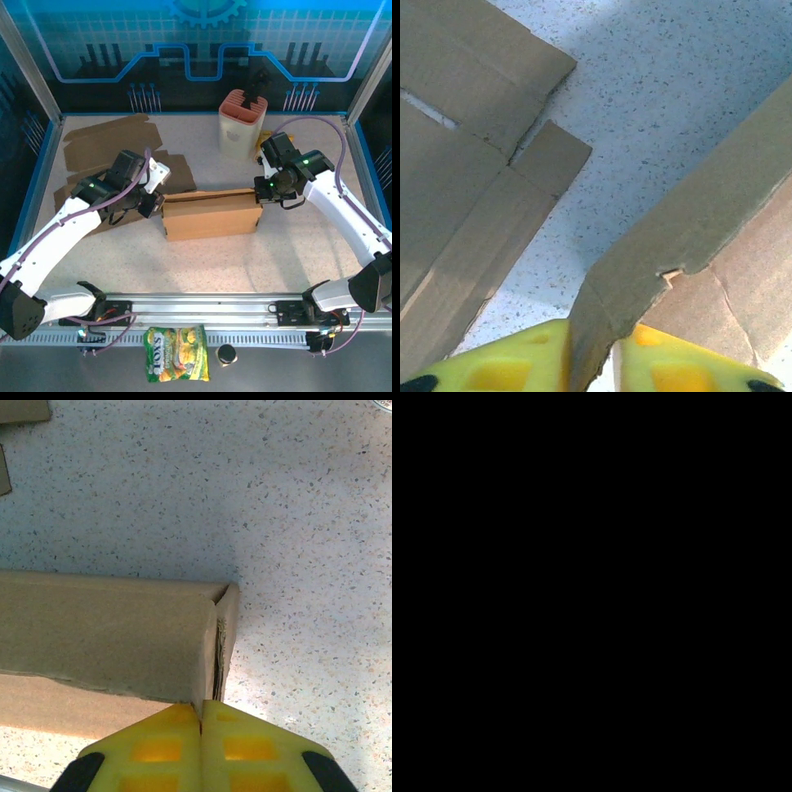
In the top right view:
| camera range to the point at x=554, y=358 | 7.0 centimetres |
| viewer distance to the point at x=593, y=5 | 31.4 centimetres |
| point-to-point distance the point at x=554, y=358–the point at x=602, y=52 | 28.1 centimetres |
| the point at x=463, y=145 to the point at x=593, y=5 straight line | 16.0 centimetres |
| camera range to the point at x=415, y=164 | 28.6 centimetres |
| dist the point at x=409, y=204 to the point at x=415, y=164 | 3.2 centimetres |
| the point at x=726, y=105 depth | 30.3 centimetres |
